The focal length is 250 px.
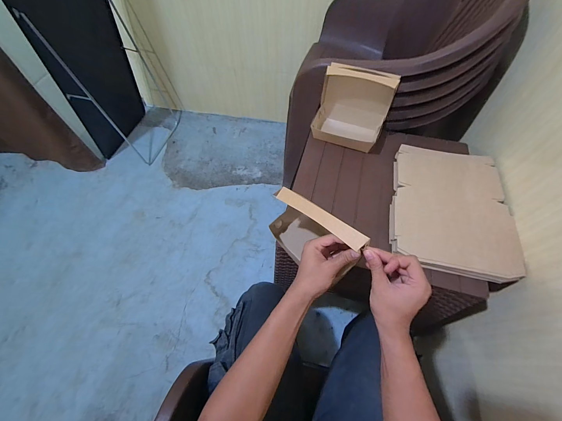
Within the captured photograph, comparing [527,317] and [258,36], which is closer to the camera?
[527,317]

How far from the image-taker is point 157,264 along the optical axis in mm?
1176

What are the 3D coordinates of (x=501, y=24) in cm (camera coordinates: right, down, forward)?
(50.0, -42.1, 56.7)

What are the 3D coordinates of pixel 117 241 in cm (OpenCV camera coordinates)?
(-81.7, 15.5, 125.0)

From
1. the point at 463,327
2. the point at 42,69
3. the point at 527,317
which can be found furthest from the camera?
the point at 42,69

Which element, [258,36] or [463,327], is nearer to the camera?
[463,327]

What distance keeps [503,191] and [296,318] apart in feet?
1.941

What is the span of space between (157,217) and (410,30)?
4.595 feet

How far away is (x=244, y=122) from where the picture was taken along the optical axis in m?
1.682

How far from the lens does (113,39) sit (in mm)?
1259

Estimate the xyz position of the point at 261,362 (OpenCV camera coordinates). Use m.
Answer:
(-0.029, 0.231, 0.381)

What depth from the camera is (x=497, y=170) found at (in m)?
0.640

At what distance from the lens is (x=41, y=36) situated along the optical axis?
96.4 cm

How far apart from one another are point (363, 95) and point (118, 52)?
1.355 meters

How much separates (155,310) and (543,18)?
1548mm

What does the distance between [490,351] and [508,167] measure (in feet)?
1.407

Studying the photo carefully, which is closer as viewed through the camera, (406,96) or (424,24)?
(406,96)

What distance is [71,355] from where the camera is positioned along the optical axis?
3.312 ft

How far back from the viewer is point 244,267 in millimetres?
1171

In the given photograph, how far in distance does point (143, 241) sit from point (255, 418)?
1082 millimetres

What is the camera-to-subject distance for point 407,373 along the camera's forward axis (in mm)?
347

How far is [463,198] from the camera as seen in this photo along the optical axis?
598 mm

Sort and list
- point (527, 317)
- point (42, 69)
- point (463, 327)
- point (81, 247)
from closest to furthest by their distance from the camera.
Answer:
point (527, 317) → point (463, 327) → point (42, 69) → point (81, 247)
